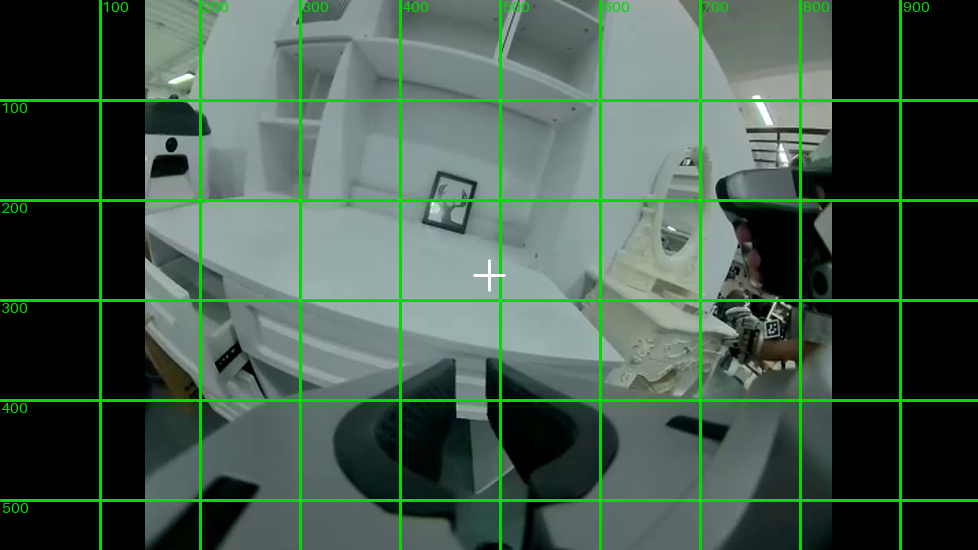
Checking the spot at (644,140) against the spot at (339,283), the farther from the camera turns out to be the spot at (644,140).
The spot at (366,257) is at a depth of 349 mm.
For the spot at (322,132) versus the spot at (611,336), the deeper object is the spot at (611,336).
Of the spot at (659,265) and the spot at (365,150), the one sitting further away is the spot at (659,265).
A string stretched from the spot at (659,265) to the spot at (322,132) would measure 1568 mm.
